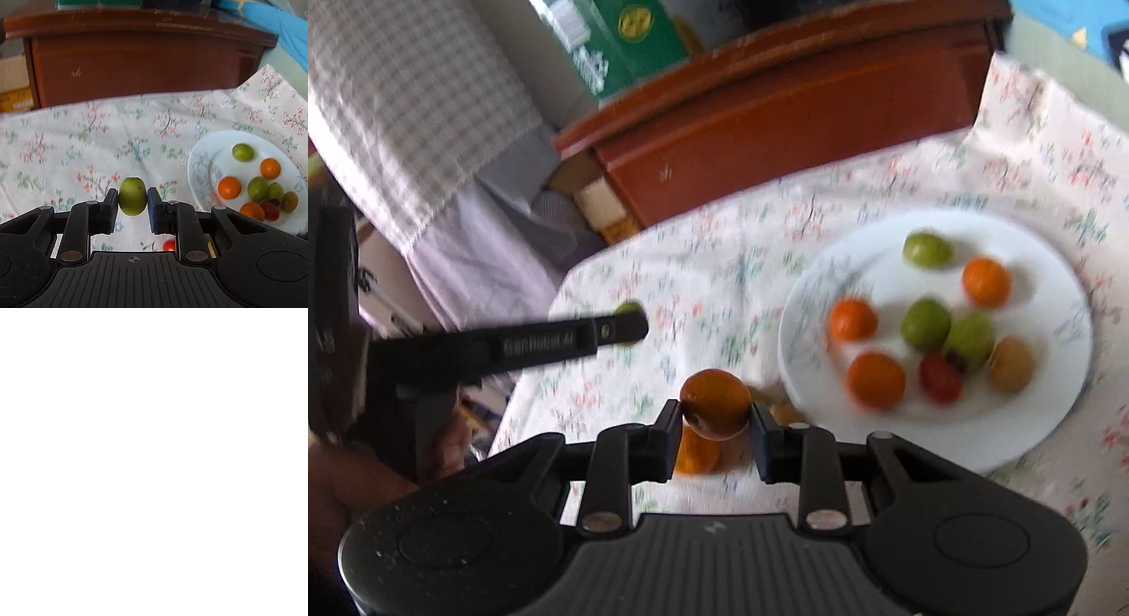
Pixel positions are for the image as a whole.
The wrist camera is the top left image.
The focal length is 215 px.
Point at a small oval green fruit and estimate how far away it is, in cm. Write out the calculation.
Location: (133, 196)
Endpoints: (132, 177), (132, 215)
Span in the image = 215 - 177 = 38 px
Real span: about 2.9 cm
Distance from the camera = focal length * real span / span in the image = 215 * 2.9 / 38 = 16.4 cm
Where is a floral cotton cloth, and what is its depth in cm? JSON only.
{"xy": [65, 144], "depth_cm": 29.5}
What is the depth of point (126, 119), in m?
0.337
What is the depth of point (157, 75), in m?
0.355
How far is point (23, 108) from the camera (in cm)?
45.5
